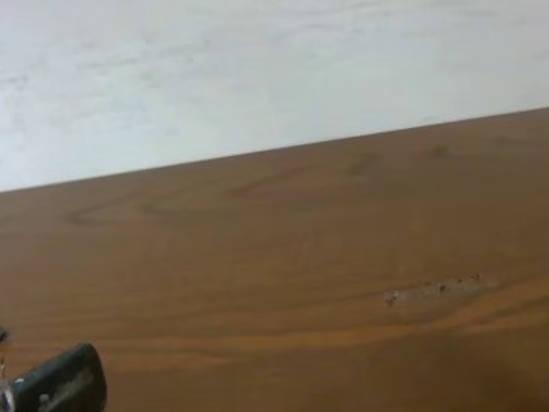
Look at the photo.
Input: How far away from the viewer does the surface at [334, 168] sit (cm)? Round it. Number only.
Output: 54
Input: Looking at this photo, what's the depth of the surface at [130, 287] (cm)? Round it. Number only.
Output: 43
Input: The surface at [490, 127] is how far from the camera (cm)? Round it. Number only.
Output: 54
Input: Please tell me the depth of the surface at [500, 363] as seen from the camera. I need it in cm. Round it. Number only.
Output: 27
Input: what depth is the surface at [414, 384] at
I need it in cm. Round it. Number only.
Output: 28
